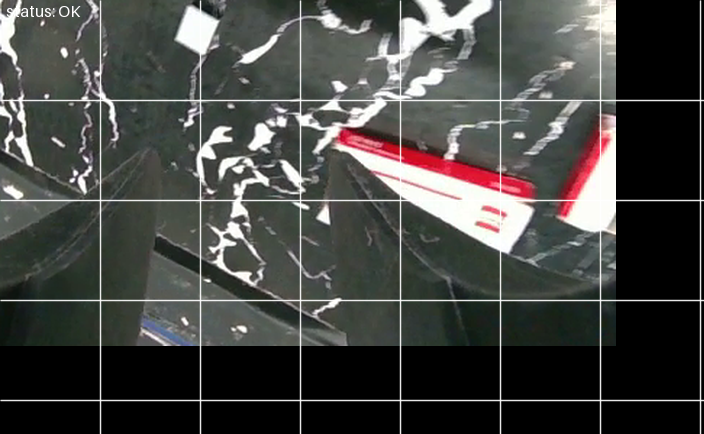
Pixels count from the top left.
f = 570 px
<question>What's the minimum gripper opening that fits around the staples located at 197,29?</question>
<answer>It measures about 0.5 in.</answer>
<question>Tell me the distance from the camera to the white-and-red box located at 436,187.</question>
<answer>Maybe 7.8 in.</answer>
